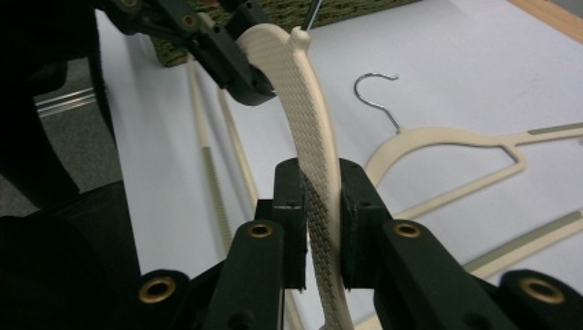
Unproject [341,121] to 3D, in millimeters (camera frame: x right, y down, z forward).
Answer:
(46, -39, 273)

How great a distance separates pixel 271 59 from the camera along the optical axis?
0.106 m

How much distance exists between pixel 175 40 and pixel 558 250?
27.3 centimetres

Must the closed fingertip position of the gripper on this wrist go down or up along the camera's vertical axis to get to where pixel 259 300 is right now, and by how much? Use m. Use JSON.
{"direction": "down", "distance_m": 0.017}

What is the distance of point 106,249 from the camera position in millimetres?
320

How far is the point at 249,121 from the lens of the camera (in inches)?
10.75

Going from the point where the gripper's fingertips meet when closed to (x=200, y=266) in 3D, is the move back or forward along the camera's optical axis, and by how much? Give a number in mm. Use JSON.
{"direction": "forward", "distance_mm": 88}

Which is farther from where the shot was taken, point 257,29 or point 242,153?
point 242,153

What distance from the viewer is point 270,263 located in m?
0.060

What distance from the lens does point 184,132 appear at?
0.266 meters

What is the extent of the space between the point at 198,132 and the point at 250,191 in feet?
0.259

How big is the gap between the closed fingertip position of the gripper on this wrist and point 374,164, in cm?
14.4

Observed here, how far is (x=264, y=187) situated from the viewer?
0.770 ft

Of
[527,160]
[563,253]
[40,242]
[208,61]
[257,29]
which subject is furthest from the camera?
[40,242]

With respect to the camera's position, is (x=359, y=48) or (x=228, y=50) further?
(x=359, y=48)

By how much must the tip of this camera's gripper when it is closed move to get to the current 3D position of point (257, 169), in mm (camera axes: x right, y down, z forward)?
(-36, -2, 132)

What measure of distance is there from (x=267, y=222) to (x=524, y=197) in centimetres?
24.2

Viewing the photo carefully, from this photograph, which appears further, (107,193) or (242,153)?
(107,193)

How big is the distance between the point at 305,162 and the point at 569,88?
346 mm

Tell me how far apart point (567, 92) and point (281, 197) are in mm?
356

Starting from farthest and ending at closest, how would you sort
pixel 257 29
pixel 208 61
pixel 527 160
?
pixel 527 160
pixel 208 61
pixel 257 29

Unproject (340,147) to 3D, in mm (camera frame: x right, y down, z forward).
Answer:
(42, -14, 256)

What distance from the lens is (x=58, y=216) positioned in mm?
336

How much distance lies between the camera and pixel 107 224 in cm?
33.6

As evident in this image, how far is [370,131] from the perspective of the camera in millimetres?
266

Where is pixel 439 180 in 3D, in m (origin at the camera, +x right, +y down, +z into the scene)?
(0.118, 0.013, 0.237)
